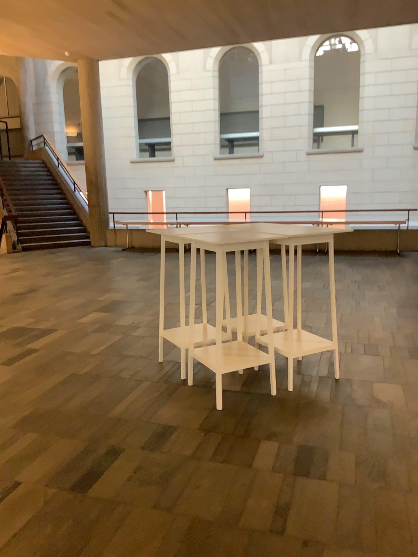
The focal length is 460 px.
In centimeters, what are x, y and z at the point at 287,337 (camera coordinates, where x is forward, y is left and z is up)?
(365, -62, -51)

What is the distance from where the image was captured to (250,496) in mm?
2277

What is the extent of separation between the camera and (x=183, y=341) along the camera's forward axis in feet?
11.9

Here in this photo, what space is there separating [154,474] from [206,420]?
26.4 inches

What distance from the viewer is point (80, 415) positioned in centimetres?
313

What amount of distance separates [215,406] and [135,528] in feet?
3.89

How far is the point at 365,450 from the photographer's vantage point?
264 cm

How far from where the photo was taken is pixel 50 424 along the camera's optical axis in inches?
119

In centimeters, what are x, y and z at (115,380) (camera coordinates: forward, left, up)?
(369, 74, -86)

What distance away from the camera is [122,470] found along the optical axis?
8.25 ft

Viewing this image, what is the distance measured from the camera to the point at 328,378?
11.9 feet

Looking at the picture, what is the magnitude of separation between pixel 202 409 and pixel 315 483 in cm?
105

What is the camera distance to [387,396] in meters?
3.30

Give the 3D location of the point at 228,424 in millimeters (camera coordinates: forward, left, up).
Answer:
(3008, -133, -989)

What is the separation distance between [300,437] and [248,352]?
0.80 metres

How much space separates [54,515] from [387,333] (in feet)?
11.5

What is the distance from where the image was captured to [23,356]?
422 centimetres
